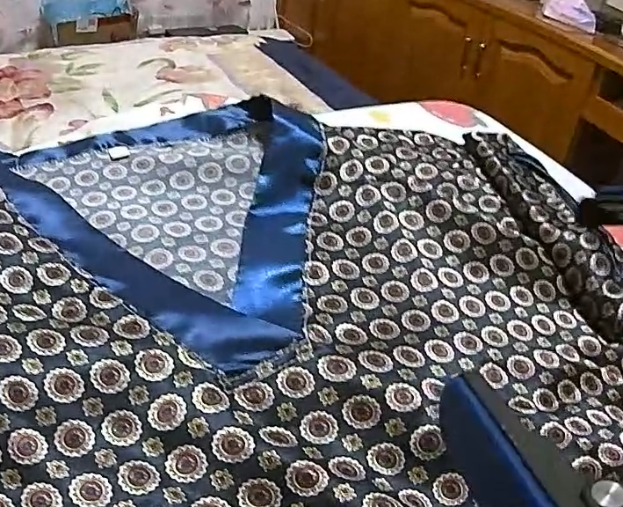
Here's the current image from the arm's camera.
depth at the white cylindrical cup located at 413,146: not in the image
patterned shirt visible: yes
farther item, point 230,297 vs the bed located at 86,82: the bed located at 86,82
